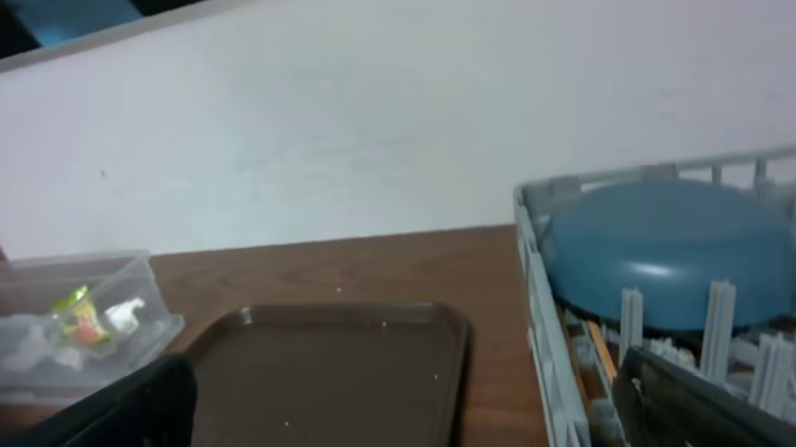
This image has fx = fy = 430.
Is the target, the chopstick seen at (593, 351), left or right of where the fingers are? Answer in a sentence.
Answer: To grasp the chopstick seen at (593, 351), the jaws have to slide right.
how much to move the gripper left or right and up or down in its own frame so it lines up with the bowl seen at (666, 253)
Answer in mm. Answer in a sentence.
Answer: To line the gripper up with the bowl seen at (666, 253) in its own frame, it should move 187 mm to the right and 67 mm down.
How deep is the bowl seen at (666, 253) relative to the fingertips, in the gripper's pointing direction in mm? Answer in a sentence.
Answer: Along where the gripper points, the separation between its tips and the bowl seen at (666, 253) is 194 mm.
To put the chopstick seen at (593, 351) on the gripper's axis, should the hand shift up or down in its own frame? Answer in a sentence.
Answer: In the end effector's frame, the vertical direction toward the chopstick seen at (593, 351) is down.
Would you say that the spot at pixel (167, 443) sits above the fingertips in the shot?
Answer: No.
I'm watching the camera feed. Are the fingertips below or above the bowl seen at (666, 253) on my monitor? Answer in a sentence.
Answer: In the picture, the fingertips are below the bowl seen at (666, 253).
